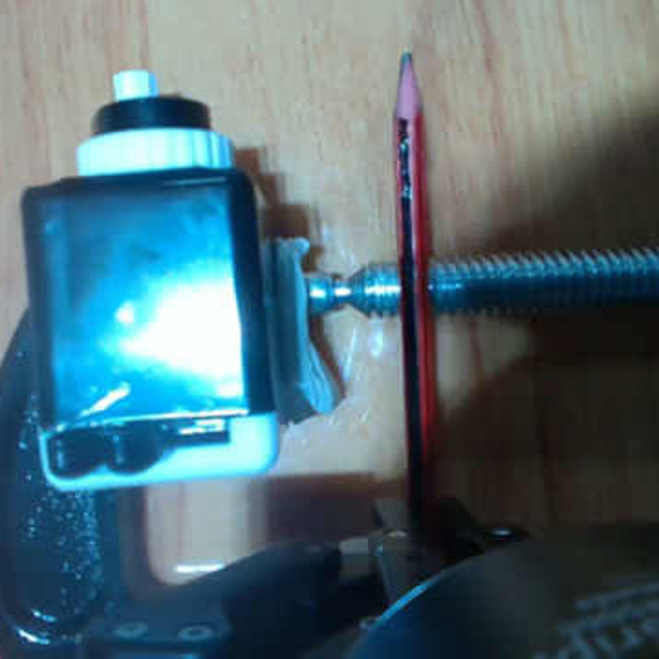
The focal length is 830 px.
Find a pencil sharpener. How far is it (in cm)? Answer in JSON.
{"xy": [145, 229], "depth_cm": 15.1}
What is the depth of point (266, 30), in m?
0.23
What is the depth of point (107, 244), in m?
0.15
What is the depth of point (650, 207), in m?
0.22
